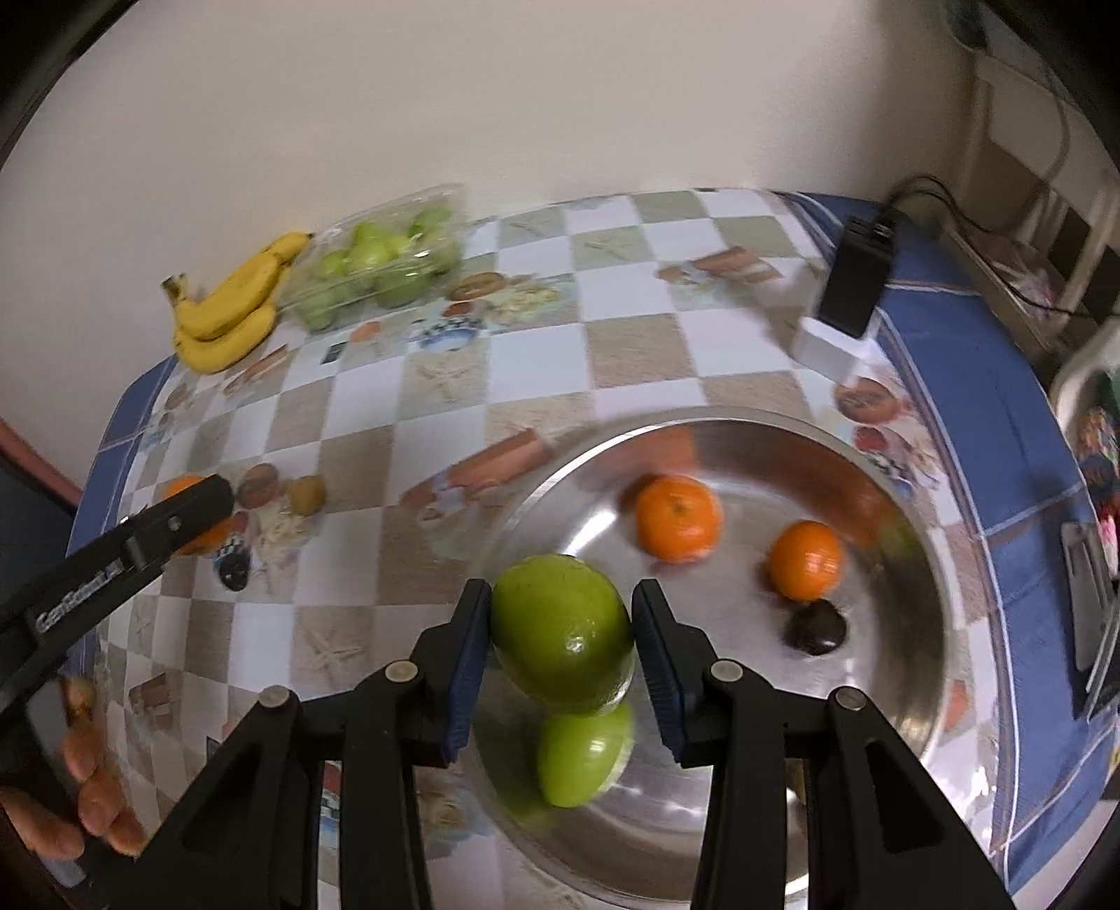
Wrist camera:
how far is the metal bowl at (628, 848) from the green apple at (561, 636) in real life
Give it in inches. Approximately 5.1 in.
1 in of clearance, enough for the orange at (678, 513)? Yes or no? no
Who is nearer to the camera, the green apple at (561, 636) or the metal bowl at (628, 848)? the green apple
